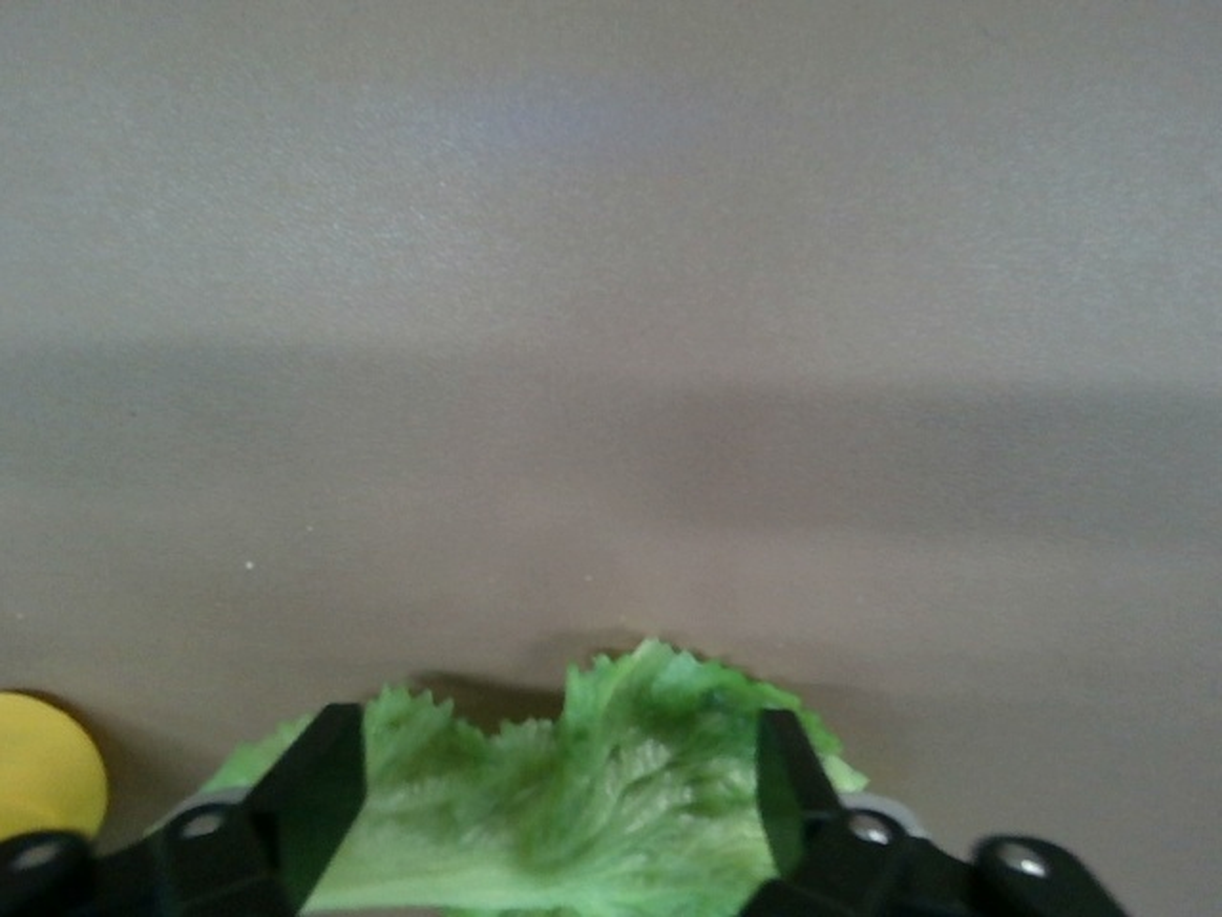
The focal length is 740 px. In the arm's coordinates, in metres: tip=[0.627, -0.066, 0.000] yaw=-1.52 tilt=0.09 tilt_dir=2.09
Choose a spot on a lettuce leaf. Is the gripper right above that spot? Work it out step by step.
Lettuce leaf: at (573, 810)
Going straight down, the gripper lands at: (567, 730)
Offset right in the image ≈ 0.003 m
Offset up in the image ≈ -0.010 m
Image right, in the arm's axes = (cos(yaw), sin(yaw)) = (cos(-1.52), sin(-1.52)) = (0.051, -0.999)
Image up, in the arm's axes = (-sin(yaw), cos(yaw)) = (0.999, 0.051)
Move = offset right * image right + offset up * image up = 0.003 * (0.051, -0.999) + (-0.010) * (0.999, 0.051) = (-0.010, -0.004) m
New position = tip + move = (0.627, -0.066) + (-0.010, -0.004) = (0.617, -0.070) m
Length of the move = sqrt((-0.010)^2 + (-0.004)^2) = 0.011 m
Lined up (within 0.02 m)? 0.011 < 0.02, so yes
